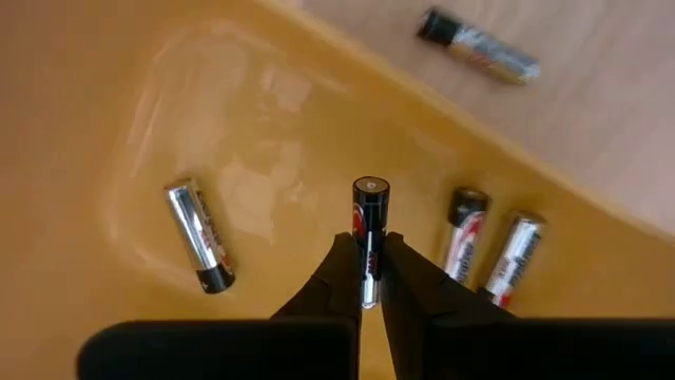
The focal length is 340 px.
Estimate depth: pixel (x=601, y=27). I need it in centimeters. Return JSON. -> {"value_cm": 12.5}
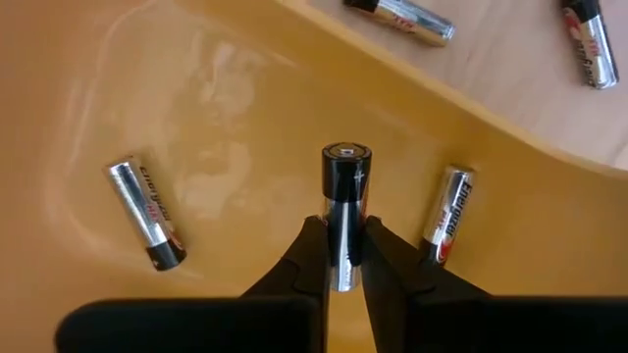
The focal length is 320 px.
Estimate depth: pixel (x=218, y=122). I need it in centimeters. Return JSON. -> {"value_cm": 13.2}
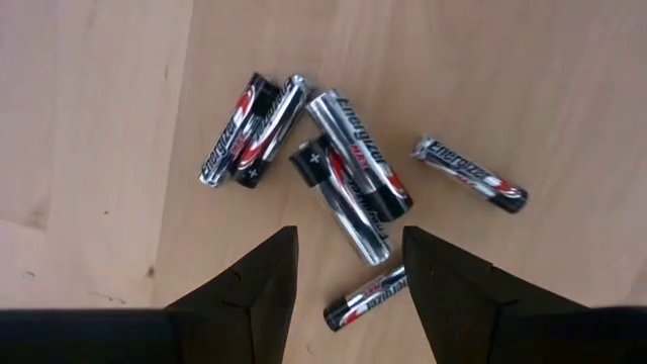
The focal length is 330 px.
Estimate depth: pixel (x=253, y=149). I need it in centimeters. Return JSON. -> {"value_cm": 11.2}
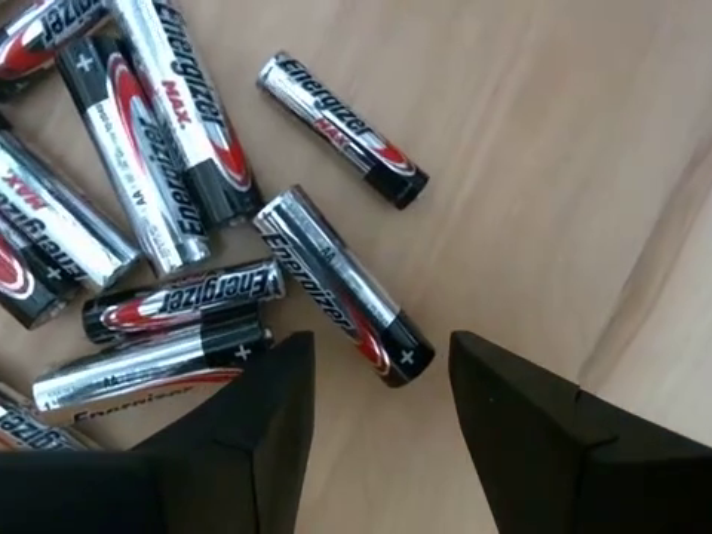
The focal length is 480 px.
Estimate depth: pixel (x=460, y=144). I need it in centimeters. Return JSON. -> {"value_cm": 11.5}
